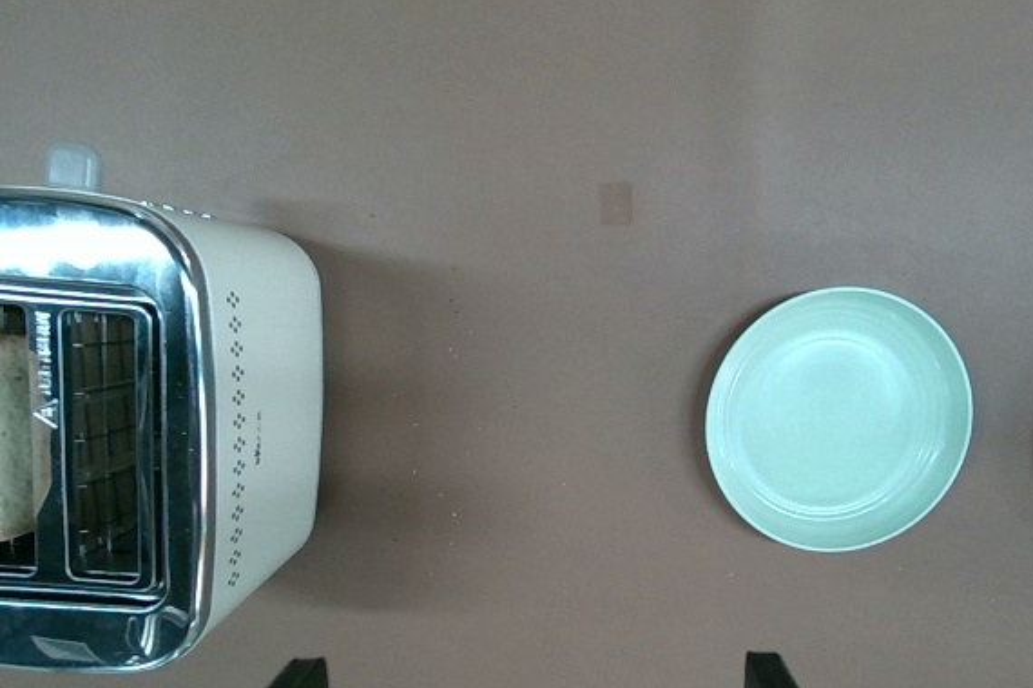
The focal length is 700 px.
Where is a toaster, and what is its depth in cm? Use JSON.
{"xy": [164, 324], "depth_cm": 33.8}
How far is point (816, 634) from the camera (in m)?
0.568
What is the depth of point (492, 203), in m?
0.510
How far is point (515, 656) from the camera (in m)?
0.568
